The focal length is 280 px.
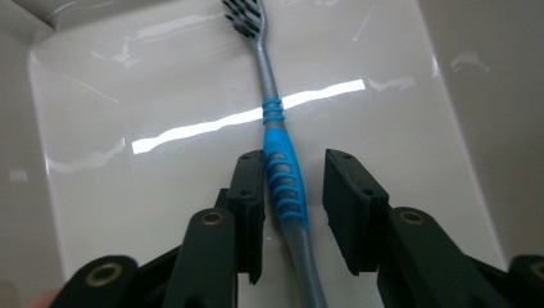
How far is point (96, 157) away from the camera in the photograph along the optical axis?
0.389 ft

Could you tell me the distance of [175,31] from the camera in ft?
0.405

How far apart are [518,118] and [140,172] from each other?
0.140 meters

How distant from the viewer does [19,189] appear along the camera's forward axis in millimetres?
109

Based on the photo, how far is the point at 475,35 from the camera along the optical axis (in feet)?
0.319

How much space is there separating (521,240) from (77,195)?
0.573 feet

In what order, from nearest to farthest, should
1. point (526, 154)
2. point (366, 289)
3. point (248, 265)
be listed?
point (248, 265)
point (526, 154)
point (366, 289)

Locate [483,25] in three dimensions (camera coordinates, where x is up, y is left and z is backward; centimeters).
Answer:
(4.4, -7.2, -9.3)

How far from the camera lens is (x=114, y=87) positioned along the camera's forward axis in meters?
0.121

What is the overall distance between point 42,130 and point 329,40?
0.131 metres

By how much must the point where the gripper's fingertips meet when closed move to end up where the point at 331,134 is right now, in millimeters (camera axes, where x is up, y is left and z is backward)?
(15, -15, -6)

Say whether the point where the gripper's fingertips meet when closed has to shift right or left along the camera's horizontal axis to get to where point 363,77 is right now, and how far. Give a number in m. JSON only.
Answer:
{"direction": "right", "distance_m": 0.030}

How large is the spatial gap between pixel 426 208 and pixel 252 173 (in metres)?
0.080

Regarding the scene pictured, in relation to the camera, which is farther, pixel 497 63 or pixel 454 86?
pixel 454 86

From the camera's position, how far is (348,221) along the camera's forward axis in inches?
2.97

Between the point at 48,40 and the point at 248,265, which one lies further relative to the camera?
the point at 48,40

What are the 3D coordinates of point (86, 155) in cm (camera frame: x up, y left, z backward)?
(-0.1, 7.9, -11.9)

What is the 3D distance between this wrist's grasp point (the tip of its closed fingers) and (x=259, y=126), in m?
0.025

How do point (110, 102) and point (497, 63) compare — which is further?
point (110, 102)

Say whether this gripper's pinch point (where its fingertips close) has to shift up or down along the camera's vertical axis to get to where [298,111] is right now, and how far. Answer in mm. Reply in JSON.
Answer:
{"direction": "up", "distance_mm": 25}

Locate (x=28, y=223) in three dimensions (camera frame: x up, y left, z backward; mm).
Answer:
(-28, 96, -109)

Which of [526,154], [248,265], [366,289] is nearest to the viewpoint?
[248,265]

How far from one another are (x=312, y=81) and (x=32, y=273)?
0.135 m

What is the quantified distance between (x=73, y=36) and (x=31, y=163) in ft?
0.193

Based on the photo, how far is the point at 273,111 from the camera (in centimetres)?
11.4

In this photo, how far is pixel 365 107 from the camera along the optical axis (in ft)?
0.391

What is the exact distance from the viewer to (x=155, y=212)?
0.116 meters
